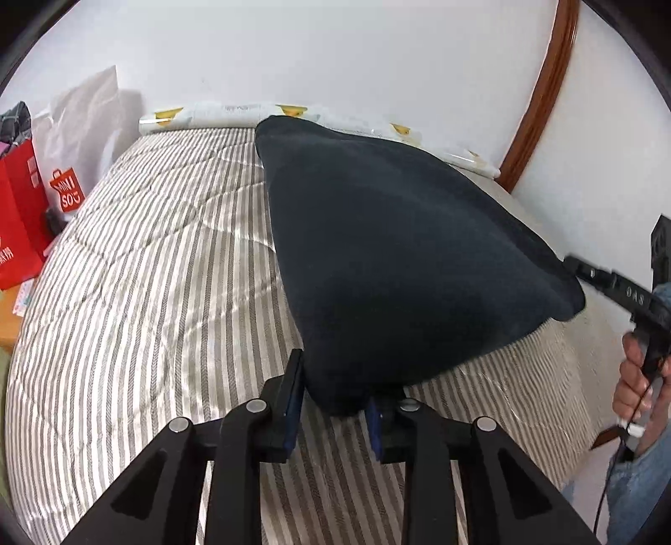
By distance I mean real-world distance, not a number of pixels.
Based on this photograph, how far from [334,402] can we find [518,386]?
0.552 feet

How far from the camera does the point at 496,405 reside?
0.15 metres

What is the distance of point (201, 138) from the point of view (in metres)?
0.32

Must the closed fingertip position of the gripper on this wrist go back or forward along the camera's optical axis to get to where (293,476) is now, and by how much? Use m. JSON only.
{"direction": "back", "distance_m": 0.031}

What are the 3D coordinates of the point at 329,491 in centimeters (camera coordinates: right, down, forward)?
(-0.2, 9.7, 9.8)

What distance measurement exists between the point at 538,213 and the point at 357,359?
2.534 feet

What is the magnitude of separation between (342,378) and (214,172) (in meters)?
0.28

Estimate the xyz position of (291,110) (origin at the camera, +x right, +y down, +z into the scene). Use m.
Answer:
(-0.075, -0.326, 0.382)

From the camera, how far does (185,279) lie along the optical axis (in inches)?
6.23

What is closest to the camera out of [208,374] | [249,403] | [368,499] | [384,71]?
[249,403]

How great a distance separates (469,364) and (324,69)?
52.5 centimetres

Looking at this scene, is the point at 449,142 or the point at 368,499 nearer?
the point at 368,499

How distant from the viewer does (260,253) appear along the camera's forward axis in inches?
7.50

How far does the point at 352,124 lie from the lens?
0.42 metres

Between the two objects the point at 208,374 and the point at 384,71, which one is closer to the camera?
the point at 208,374

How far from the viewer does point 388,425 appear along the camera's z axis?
7.2cm

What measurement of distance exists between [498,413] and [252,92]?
1.893ft

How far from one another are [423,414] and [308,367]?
0.05 m

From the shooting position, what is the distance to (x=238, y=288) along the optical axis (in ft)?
0.54

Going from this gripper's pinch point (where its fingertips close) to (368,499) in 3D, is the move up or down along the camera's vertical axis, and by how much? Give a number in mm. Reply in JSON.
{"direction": "down", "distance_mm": 70}

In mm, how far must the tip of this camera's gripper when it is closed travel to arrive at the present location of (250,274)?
86

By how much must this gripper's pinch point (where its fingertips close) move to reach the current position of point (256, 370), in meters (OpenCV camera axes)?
(-0.042, 0.009, 0.001)

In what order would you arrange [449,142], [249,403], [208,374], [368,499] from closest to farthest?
[249,403] < [368,499] < [208,374] < [449,142]

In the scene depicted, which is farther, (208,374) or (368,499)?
(208,374)

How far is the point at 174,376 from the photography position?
0.381 ft

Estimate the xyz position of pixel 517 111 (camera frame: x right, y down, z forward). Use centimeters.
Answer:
(51.9, -50.7, 45.2)

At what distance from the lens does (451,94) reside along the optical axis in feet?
1.39
